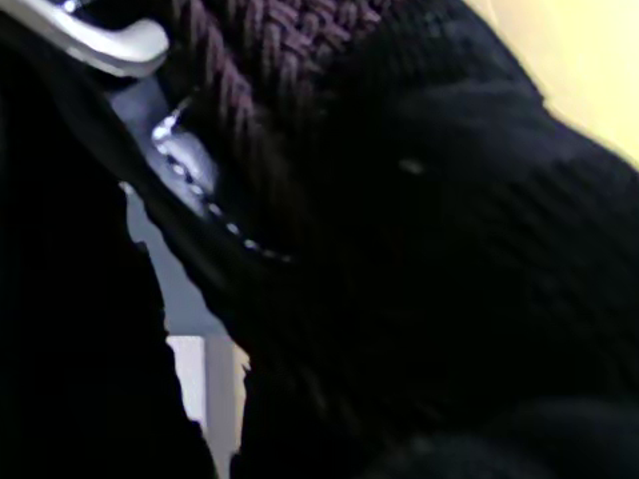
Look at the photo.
From the look of it, point (503,7) is 523 millimeters from the camera.
The distance from the camera to point (530,204) is 77 millimeters.
Compared with point (600,250), point (638,68) is farther from the lens by 439 millimeters.
Between point (292,163) and point (616,0), the one that lies farther from the camera is point (616,0).
The depth of point (619,76) is 510 millimeters.
Going straight from point (530,204) to point (503,7) covers 481 millimeters.
Measured in 3D, the distance from point (616,0) to point (638,68) is 55 millimeters.
